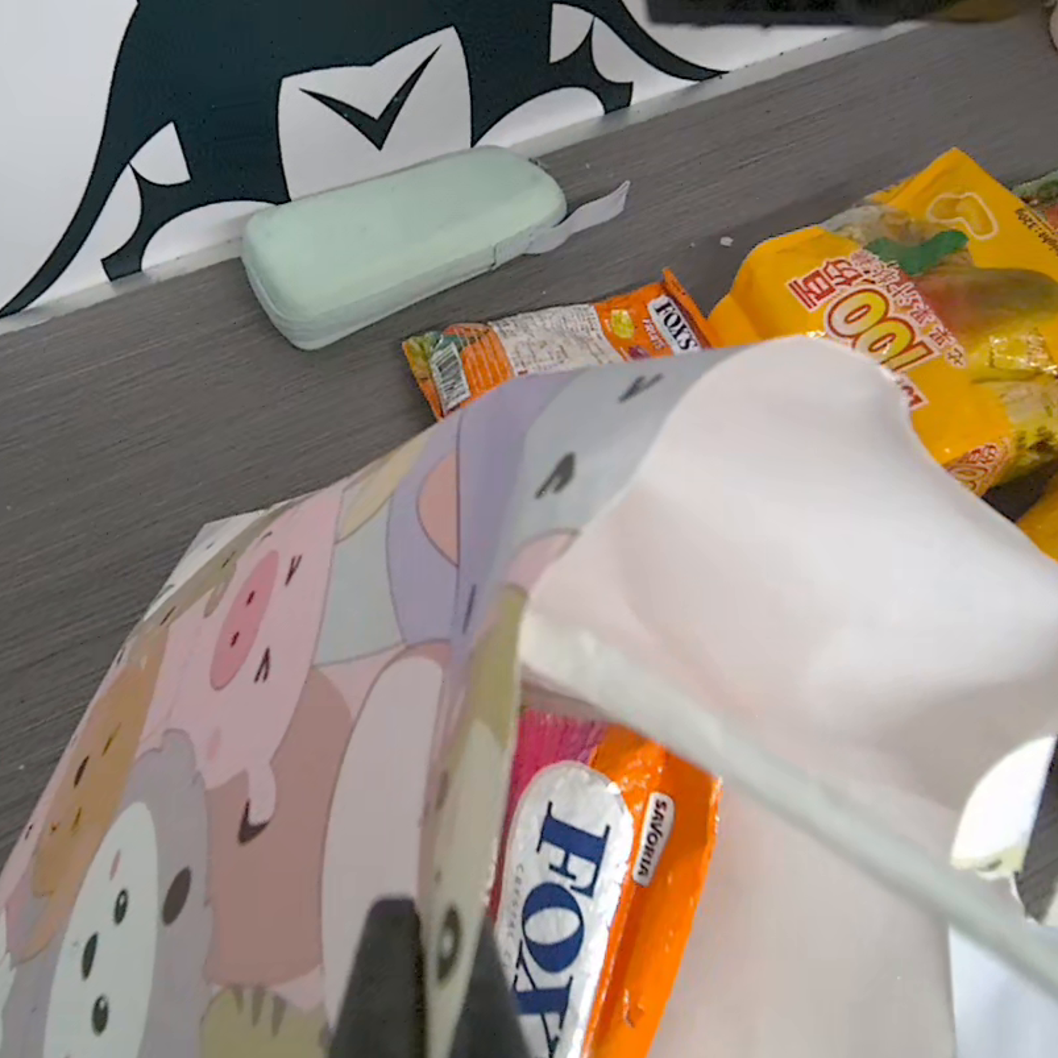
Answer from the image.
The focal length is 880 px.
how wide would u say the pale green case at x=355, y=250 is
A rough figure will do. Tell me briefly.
Best guess: 70 millimeters.
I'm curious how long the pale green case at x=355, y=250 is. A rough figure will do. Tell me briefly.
Probably 170 millimeters.
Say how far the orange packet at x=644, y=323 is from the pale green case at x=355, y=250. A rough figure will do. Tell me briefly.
Somewhere around 155 millimeters.
